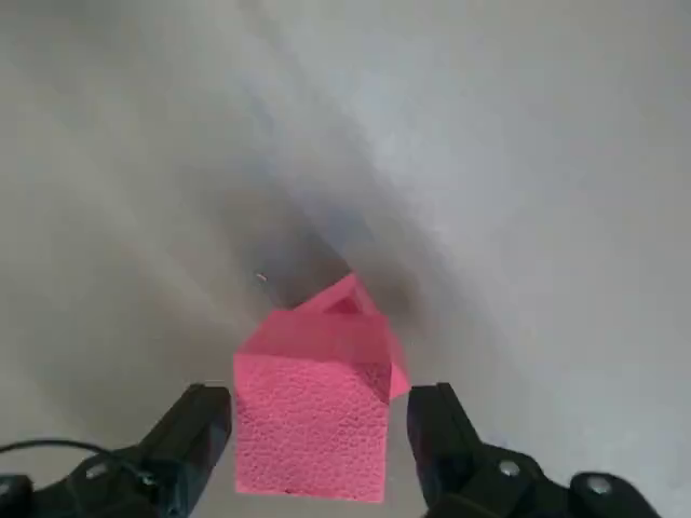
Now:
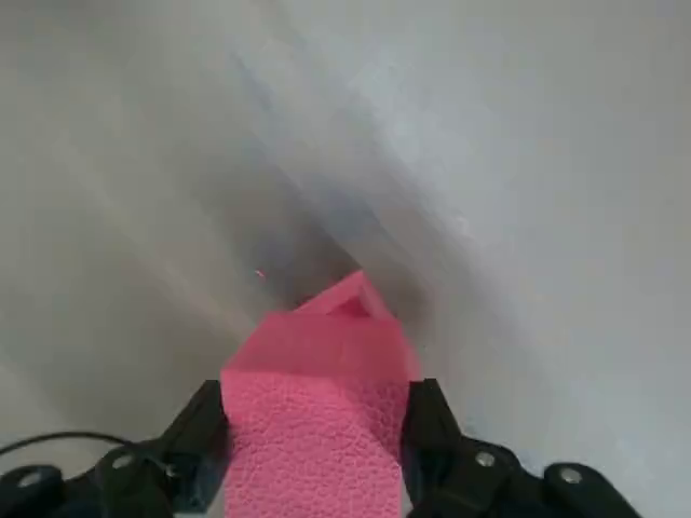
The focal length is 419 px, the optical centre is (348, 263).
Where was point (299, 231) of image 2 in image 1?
[296, 238]
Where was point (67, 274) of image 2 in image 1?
[76, 277]
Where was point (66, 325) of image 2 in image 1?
[74, 325]
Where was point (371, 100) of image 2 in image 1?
[363, 119]
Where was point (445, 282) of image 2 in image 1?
[430, 285]
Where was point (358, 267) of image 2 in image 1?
[351, 270]
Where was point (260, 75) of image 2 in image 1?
[262, 94]
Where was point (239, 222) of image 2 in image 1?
[240, 229]
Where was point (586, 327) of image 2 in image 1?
[559, 326]
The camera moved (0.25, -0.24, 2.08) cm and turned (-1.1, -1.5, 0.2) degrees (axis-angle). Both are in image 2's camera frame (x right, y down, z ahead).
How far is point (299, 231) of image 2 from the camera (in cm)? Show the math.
Same point in image 1: (296, 238)
Lens distortion: small
Without the rotation = (296, 238) rotated by (1.1, 1.5, -0.2) degrees = (307, 230)
Parallax in x = 307 - 299 = 8 px, too small to triangulate
Estimated depth ≈ 24.3 cm
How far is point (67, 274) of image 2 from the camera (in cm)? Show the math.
Same point in image 1: (76, 277)
Lens distortion: small
Without the rotation = (76, 277) rotated by (1.1, 1.5, -0.2) degrees = (91, 270)
Parallax in x = 91 - 67 = 24 px
Pixels from centre = 91 - 348 = -257 px
Depth = (focal length * move right - pixels from centre * move ahead) / parallax = (419 * 0.25 - (-257) * 2.08) / 24 = (104.75 - (-534.56)) / 24 = 639.31 / 24 = 26.6 cm
